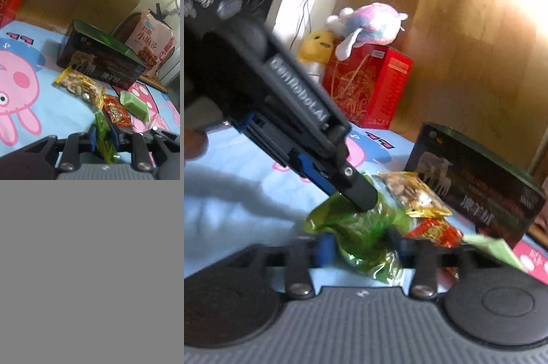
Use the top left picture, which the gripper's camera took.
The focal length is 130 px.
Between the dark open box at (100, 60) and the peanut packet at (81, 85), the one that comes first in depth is the peanut packet.
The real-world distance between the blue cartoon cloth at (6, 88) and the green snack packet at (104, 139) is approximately 151 millimeters.
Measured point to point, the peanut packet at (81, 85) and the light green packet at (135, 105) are 126 millimeters apart.
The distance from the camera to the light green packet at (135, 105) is 270 millimeters.
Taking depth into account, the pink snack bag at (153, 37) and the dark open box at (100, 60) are 304 millimeters apart.
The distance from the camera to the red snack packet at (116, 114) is 228 millimeters.
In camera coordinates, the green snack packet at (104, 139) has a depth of 143 millimeters.
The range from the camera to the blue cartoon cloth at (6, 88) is 159 millimeters.
